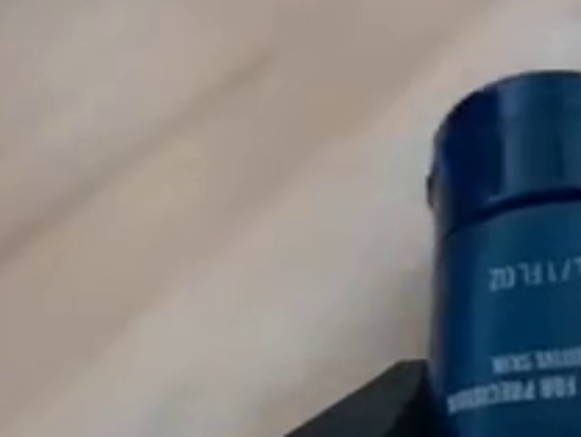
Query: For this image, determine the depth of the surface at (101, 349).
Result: ~127 millimetres
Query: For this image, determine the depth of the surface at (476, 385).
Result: ~87 millimetres
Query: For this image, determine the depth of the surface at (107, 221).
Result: ~141 millimetres
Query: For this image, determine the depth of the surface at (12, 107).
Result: ~158 millimetres
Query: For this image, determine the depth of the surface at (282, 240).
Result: ~132 millimetres
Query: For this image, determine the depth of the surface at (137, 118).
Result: ~153 millimetres
